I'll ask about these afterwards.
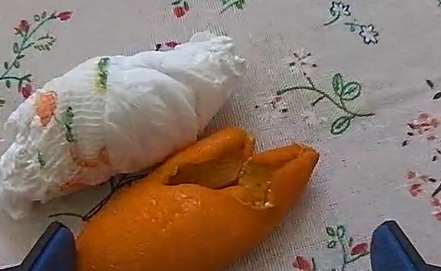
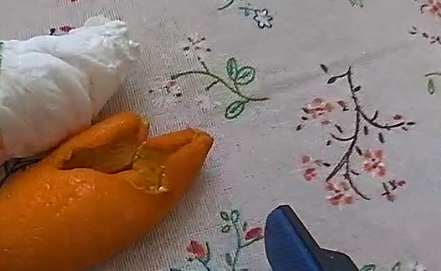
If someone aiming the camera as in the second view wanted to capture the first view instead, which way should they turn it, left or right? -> Left
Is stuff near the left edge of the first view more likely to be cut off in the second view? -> Yes
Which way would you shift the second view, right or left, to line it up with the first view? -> Right
